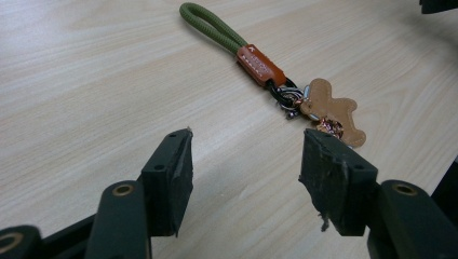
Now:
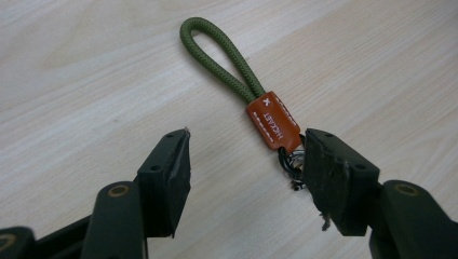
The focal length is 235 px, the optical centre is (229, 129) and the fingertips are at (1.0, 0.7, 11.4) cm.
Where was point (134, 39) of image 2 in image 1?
[144, 17]
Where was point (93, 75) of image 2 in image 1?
[110, 35]
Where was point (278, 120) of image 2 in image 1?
[263, 60]
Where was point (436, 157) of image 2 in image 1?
[407, 102]
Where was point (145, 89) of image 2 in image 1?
[151, 45]
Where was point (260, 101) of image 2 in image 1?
[246, 48]
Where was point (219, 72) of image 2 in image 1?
[211, 33]
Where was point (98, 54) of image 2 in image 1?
[115, 23]
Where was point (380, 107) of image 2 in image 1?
[347, 66]
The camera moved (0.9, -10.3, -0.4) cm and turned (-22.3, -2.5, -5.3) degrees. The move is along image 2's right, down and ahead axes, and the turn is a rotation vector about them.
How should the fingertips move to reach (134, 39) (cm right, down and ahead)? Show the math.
Same point in image 1: (144, 17)
Lens distortion: small
With the camera's turn undone = (144, 17) rotated by (22.3, 2.5, 5.3) degrees = (148, -137)
Disparity in y = -137 - 39 = -176 px
Pixels from centre = -137 - 129 = -266 px
Depth = (focal length * move down - pixels from centre * move ahead) / disparity = (235 * (-10.3) - (-266) * (-0.4)) / (-176) = (-2420.5 - 106.4) / (-176) = -2526.9 / (-176) = 14.4 cm
Right of the camera = (x - centre x) * depth / focal length = (134 - 229) * 14.4 / 235 = -5.8 cm
Down from the camera = (y - centre y) * depth / focal length = (39 - 129) * 14.4 / 235 = -5.5 cm
Offset = (right, down, depth) - fingertips = (-5.8, -5.5, 14.4) - (1.0, 0.7, 11.4) = (-6.8, -6.2, 3.0) cm
If I closed now, would that point be between the fingertips? no
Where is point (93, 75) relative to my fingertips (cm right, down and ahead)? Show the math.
Same point in image 1: (110, 35)
Lens distortion: small
With the camera's turn undone = (110, 35) rotated by (22.3, 2.5, 5.3) degrees = (106, -109)
Disparity in y = -109 - 75 = -184 px
Pixels from centre = -109 - 129 = -238 px
Depth = (focal length * move down - pixels from centre * move ahead) / disparity = (235 * (-10.3) - (-238) * (-0.4)) / (-184) = (-2420.5 - 95.2) / (-184) = -2515.7 / (-184) = 13.7 cm
Right of the camera = (x - centre x) * depth / focal length = (93 - 229) * 13.7 / 235 = -7.9 cm
Down from the camera = (y - centre y) * depth / focal length = (75 - 129) * 13.7 / 235 = -3.1 cm
Offset = (right, down, depth) - fingertips = (-7.9, -3.1, 13.7) - (1.0, 0.7, 11.4) = (-8.9, -3.8, 2.3) cm
If I closed now, would that point be between the fingertips? no
